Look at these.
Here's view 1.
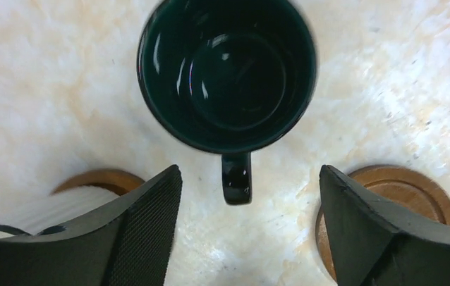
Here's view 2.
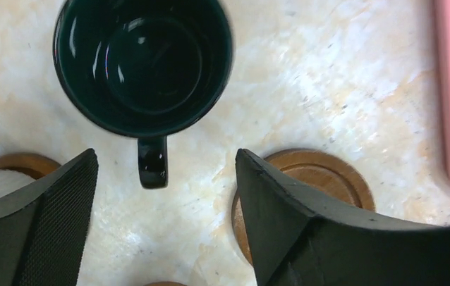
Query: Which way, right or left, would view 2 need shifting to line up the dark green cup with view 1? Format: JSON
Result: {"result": "right"}
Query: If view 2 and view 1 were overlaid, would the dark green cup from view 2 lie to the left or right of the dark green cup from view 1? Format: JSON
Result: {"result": "left"}
